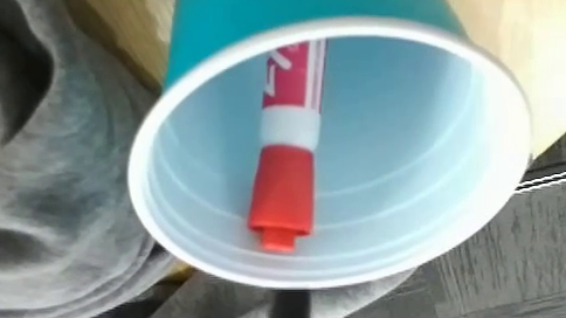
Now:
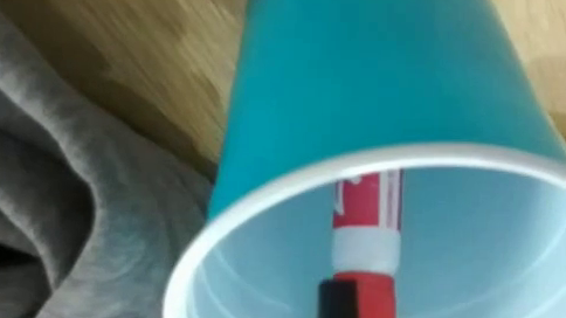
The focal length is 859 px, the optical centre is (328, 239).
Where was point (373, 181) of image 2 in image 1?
[302, 66]
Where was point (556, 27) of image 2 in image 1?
out of view
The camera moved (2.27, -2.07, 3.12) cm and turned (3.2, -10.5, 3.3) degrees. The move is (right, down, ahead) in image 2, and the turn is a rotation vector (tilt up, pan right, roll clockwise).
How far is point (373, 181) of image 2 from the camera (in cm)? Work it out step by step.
Same point in image 1: (302, 66)
Lens distortion: small
Without the rotation = (302, 66) rotated by (-3.2, 10.5, -3.3) degrees = (451, 111)
Shift in x = 451 − 373 = 78 px
Pixels from centre = 451 − 328 = 123 px
Depth = (focal length × move right − pixels from centre × move ahead) ÷ shift = (859 × 2.27 − 123 × 3.12) ÷ 78 = (1949.93 − 383.76) ÷ 78 = 1566.17 ÷ 78 = 20.1 cm
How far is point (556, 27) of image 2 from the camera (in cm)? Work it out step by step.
Same point in image 1: out of view, so can't triangulate
Depth ≈ 25.5 cm
